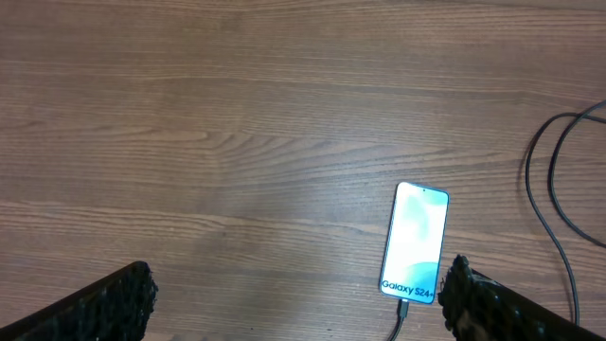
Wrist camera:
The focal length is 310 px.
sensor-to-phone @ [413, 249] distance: 16.9 inches
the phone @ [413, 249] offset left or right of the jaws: right: 6.0 inches
